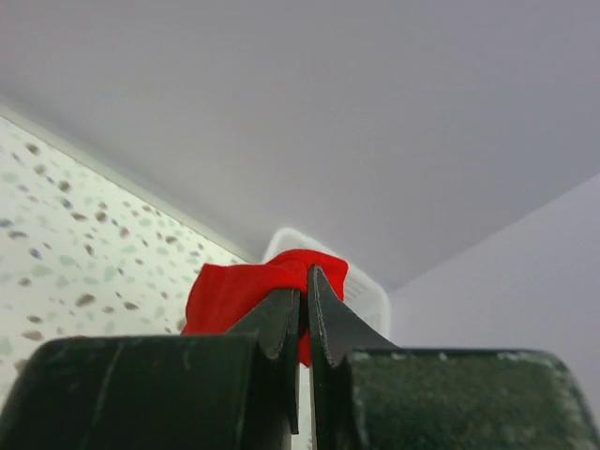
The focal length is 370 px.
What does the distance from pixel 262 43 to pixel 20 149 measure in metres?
0.412

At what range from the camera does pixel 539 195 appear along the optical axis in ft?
1.706

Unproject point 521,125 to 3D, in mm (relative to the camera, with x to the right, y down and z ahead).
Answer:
(270, -133, 460)

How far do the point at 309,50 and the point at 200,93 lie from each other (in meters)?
0.169

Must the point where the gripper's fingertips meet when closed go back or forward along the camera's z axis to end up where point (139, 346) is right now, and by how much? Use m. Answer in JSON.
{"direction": "back", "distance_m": 0.116}

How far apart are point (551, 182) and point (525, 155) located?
61mm

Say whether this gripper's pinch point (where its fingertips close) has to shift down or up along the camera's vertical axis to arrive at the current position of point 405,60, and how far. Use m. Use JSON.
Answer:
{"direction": "up", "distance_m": 0.221}

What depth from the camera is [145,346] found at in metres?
0.034

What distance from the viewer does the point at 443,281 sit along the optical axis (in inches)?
24.40

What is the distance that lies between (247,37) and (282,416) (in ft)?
1.565

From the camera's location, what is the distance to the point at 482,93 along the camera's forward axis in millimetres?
445

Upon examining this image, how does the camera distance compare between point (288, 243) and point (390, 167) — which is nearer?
point (390, 167)

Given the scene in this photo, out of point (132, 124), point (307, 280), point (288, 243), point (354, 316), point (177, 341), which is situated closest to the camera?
point (177, 341)

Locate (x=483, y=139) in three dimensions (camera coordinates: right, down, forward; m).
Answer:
(0.231, -0.120, 0.482)

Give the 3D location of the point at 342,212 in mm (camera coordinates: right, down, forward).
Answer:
(58, -31, 615)

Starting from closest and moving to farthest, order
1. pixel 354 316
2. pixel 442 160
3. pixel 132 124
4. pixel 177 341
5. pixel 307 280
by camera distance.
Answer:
pixel 177 341 → pixel 354 316 → pixel 307 280 → pixel 442 160 → pixel 132 124

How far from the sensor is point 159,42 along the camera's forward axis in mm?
473

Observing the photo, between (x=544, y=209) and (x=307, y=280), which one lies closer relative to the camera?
(x=307, y=280)

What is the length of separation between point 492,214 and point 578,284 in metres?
0.161

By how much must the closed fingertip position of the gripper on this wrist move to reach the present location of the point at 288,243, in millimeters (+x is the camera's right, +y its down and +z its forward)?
(-33, 4, 506)

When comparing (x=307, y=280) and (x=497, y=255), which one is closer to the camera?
(x=307, y=280)

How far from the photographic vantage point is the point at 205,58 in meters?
0.477

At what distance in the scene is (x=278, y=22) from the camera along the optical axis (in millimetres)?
431

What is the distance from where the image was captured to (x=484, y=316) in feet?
1.683

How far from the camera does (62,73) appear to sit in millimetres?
531

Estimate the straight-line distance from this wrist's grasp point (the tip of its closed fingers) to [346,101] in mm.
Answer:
385

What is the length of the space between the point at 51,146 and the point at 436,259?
66.8 cm
